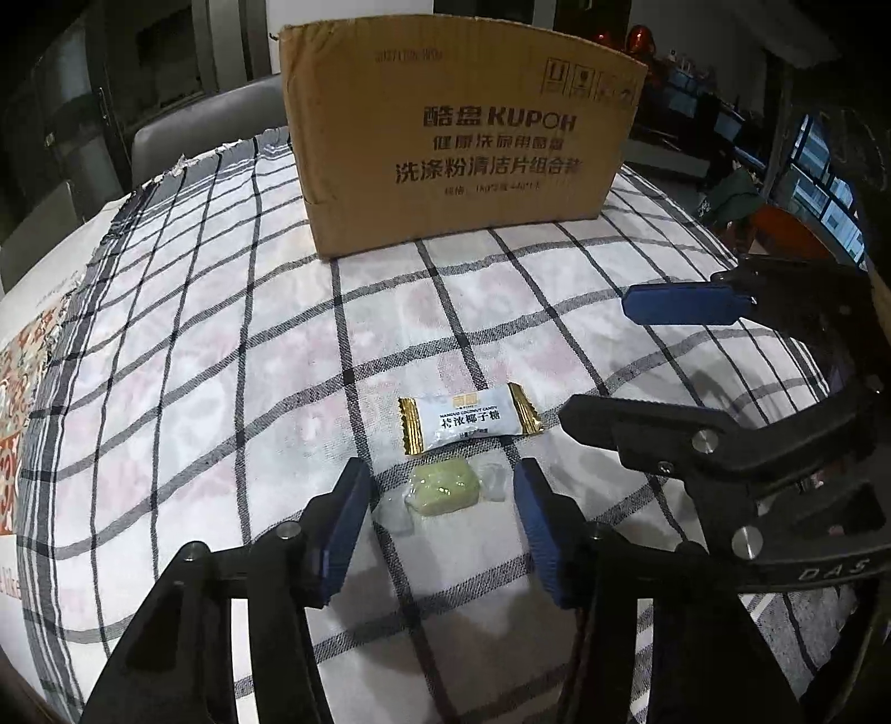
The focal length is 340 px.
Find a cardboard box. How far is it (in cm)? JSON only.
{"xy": [425, 124], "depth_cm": 14.6}
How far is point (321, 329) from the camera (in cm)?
17.5
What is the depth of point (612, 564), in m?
0.06
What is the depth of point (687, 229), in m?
0.28
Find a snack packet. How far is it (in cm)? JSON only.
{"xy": [434, 421], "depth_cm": 14.2}
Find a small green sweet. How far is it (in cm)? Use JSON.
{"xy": [446, 486], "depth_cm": 12.6}
